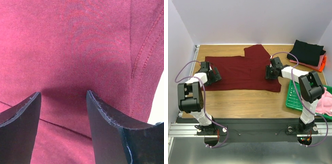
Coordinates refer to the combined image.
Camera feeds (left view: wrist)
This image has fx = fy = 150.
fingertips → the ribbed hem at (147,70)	3.1 in.
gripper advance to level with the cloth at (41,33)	1.6 in.
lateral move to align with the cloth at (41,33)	0.8 in to the left.
